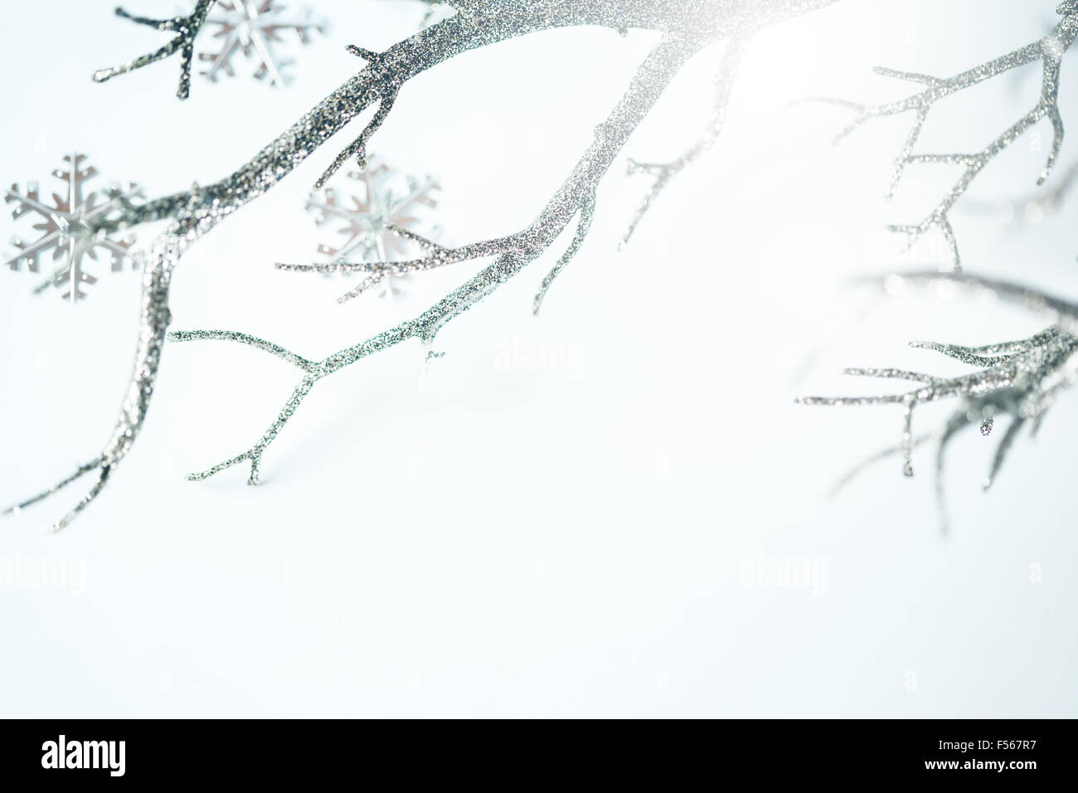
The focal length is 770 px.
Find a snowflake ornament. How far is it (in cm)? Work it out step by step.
Position in the image: (376, 218)
Endpoints: (318, 246), (440, 187)
Size in the image = sqrt((440 - 318)^2 + (246 - 187)^2) = 136 px
Real size ≈ 4.1 cm
Depth = focal length * real size / size in the image = 770 * 4.1 / 136 = 23.2 cm
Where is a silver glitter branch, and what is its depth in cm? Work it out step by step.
Position in the image: (492, 272)
Endpoints: (191, 474), (696, 47)
Size in the image = sqrt((696 - 191)^2 + (474 - 47)^2) = 661 px
Real size ≈ 15.7 cm
Depth = focal length * real size / size in the image = 770 * 15.7 / 661 = 18.3 cm
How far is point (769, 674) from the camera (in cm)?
18.9
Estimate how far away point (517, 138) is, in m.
0.242
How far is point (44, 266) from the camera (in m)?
0.233
